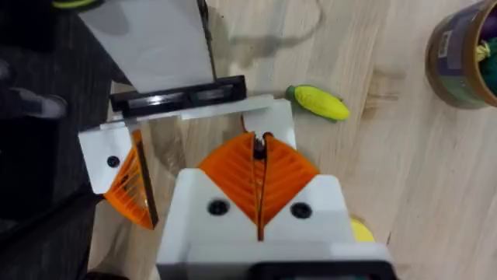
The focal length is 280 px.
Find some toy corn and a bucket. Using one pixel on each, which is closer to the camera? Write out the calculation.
Toy corn: at (320, 102), depth ~ 38.0 cm
Bucket: at (466, 57), depth ~ 32.5 cm
Compare the depths: 32.5 < 38.0
Closer to the camera: bucket
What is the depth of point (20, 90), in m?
1.191
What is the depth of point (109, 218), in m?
0.430
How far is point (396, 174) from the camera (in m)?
0.426
